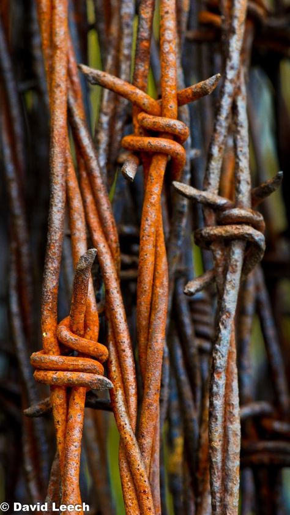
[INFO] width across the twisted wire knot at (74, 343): 12 mm
